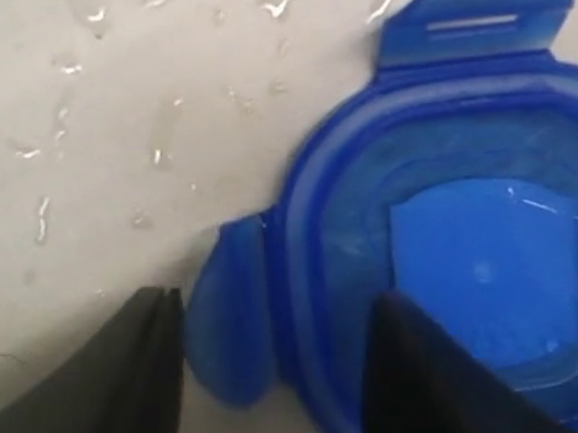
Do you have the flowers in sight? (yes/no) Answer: no
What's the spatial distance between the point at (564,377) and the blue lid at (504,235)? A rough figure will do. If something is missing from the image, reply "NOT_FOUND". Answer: ~29 mm
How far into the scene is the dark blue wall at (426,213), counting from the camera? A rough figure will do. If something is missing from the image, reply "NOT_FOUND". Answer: NOT_FOUND
